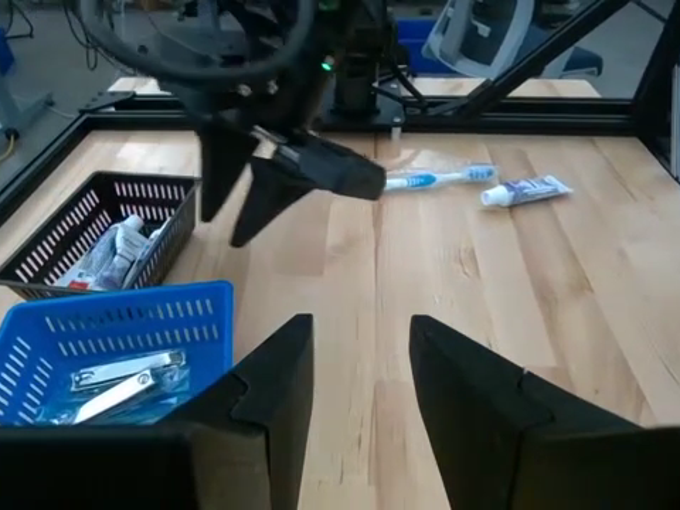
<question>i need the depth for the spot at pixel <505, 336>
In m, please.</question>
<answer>0.355 m</answer>
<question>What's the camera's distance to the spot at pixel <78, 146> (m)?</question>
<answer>0.574 m</answer>
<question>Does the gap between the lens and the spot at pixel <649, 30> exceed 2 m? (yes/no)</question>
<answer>Yes</answer>
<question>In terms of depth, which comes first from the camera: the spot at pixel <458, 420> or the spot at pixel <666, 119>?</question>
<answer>The spot at pixel <458, 420></answer>
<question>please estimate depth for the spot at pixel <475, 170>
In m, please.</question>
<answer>0.511 m</answer>
